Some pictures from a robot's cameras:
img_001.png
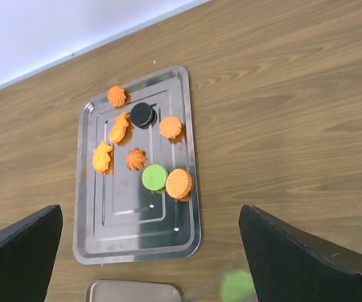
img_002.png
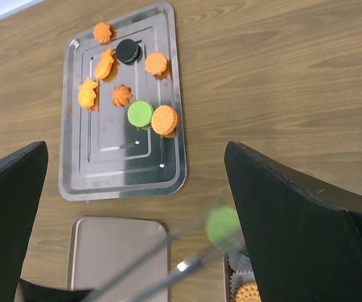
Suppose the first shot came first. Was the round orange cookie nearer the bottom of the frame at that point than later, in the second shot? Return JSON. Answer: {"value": "yes"}
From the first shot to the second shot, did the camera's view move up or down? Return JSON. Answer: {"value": "down"}
